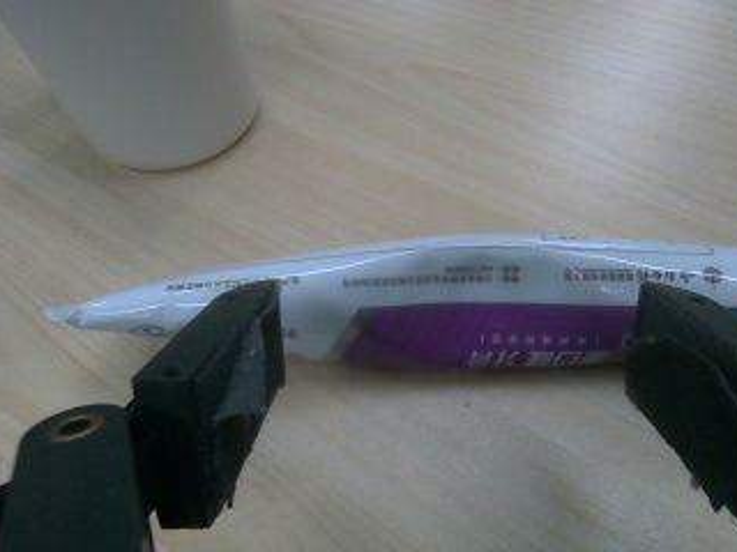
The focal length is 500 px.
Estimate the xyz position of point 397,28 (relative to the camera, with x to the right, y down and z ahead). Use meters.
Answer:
(0.015, -0.126, 0.254)

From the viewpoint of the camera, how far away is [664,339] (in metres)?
0.082

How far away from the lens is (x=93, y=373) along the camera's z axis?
0.156 metres

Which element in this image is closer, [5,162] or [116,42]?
[116,42]

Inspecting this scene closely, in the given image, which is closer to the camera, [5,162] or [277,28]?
[5,162]

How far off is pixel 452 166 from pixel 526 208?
34 mm

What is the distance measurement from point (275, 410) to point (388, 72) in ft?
0.539

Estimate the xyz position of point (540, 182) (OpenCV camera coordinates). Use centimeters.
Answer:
(6.5, -3.5, 18.4)

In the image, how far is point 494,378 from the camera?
141mm

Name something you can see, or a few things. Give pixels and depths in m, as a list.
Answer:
- cup (130,70): 0.168 m

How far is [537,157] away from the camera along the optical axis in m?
0.192

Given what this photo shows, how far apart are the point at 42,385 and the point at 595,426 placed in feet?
0.523

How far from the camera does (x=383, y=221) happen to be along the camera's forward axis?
18.0 centimetres

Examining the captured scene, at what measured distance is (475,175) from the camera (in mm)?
189

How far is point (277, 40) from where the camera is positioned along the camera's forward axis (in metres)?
0.257

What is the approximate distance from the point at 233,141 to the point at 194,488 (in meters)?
0.169

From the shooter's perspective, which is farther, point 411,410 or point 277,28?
point 277,28

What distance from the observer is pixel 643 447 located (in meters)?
0.125
